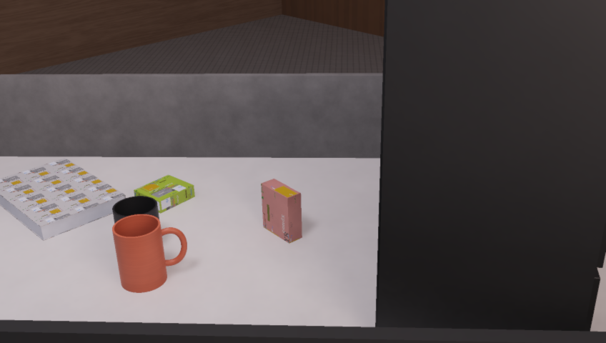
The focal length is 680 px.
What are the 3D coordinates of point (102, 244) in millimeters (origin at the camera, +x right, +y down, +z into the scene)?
(-345, 125, 1168)

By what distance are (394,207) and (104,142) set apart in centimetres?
113.6

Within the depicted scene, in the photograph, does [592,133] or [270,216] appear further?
[270,216]

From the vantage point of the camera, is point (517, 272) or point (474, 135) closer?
point (474, 135)

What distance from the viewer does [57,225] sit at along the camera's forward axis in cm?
119.4

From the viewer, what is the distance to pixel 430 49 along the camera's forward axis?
0.744 m

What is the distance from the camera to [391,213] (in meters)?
0.841

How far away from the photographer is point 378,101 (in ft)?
5.517

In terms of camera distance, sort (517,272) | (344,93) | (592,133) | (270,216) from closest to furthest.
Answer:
1. (592,133)
2. (517,272)
3. (270,216)
4. (344,93)

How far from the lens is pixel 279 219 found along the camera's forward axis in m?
1.157

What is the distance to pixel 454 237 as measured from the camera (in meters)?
0.837

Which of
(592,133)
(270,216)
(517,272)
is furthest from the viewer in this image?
(270,216)

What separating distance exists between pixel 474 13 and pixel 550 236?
0.283m

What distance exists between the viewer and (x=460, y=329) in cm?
71.1

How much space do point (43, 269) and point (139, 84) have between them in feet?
2.317

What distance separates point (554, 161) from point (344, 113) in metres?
0.960

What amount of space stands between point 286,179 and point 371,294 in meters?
0.423

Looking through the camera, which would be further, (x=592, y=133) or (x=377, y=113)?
(x=377, y=113)

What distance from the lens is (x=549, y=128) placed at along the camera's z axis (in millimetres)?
754

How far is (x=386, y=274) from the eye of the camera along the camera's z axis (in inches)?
34.68

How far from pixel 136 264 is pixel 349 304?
1.058ft

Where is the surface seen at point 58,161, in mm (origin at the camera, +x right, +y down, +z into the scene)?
(-509, -22, 1416)

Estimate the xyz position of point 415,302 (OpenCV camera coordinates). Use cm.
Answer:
(14.7, 17.2, 89.0)
